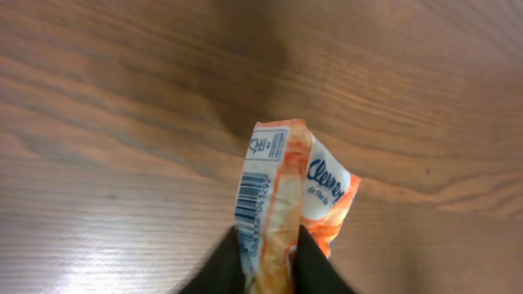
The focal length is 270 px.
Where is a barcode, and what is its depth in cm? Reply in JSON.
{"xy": [253, 179], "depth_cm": 7.9}
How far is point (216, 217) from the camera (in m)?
0.190
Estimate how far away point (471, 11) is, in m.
0.291
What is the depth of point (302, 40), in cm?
20.8
